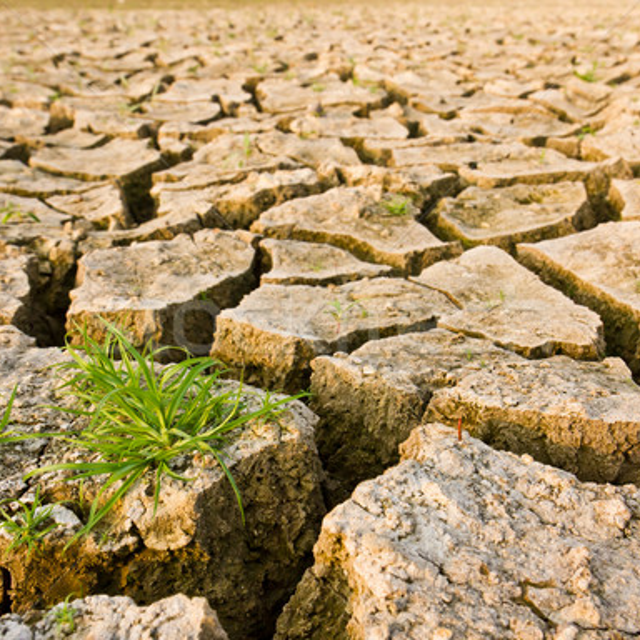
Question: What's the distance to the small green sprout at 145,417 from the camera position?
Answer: 40.6 cm

